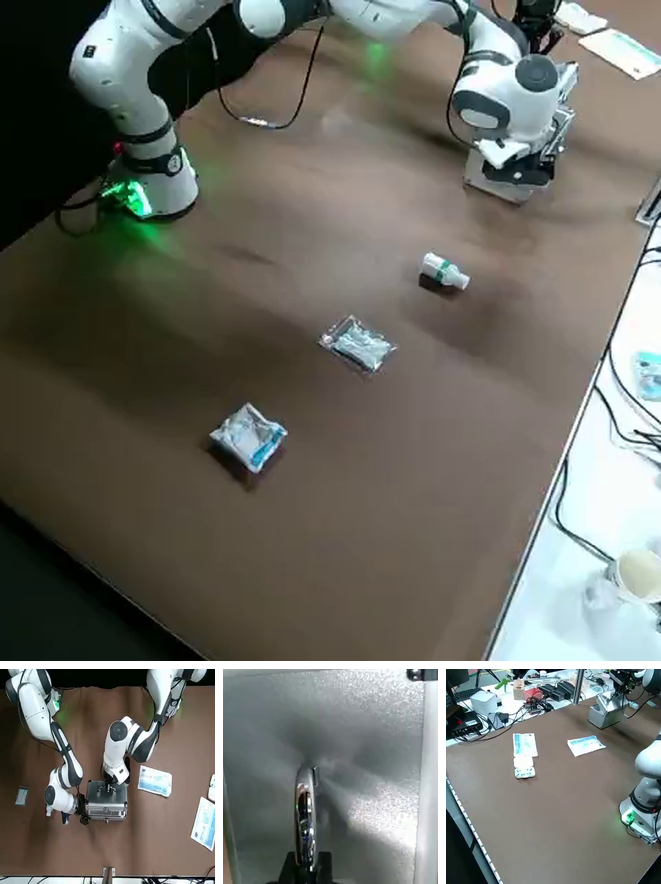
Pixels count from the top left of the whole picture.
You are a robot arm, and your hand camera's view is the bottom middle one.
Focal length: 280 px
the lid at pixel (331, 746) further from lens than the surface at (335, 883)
yes
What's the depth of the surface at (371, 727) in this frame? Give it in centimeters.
13.8 centimeters
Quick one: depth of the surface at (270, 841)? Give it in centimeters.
17.0 centimeters
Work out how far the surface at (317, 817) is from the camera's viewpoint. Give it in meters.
0.160 meters
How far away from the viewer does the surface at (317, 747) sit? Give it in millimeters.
149 millimeters
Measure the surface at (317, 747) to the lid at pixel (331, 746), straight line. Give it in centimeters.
0.8 centimeters
